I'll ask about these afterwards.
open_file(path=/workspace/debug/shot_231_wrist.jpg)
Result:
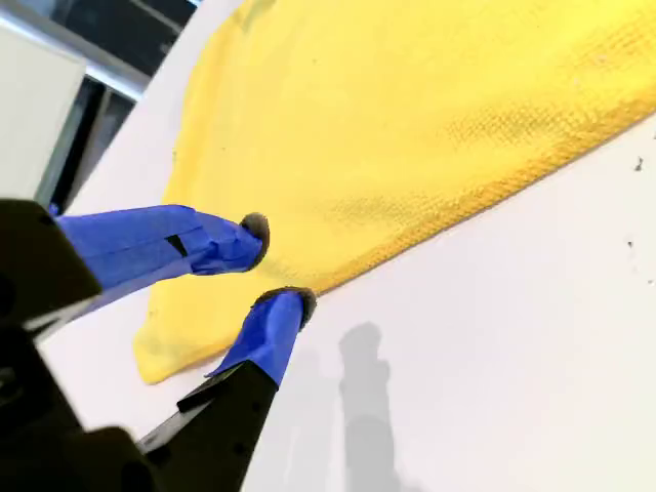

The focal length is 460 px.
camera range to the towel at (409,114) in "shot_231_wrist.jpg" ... 15.6cm.
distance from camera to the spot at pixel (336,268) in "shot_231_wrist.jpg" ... 15.9cm.
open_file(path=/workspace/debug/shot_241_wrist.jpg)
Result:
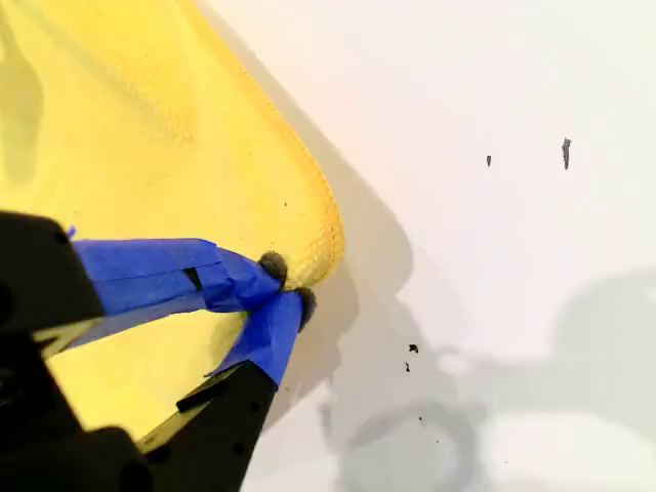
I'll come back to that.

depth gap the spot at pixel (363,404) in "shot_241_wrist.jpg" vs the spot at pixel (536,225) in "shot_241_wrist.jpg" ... 3.9cm.
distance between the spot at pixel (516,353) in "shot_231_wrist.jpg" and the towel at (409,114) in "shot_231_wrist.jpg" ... 8.5cm.
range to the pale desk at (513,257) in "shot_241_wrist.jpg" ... 15.3cm.
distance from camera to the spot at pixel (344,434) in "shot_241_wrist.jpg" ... 19.3cm.
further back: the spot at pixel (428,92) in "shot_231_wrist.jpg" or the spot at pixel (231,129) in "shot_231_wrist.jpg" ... The spot at pixel (231,129) in "shot_231_wrist.jpg".
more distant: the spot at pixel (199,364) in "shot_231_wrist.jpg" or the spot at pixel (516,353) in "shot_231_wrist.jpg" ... The spot at pixel (199,364) in "shot_231_wrist.jpg".
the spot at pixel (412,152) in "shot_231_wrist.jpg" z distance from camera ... 14.9cm.
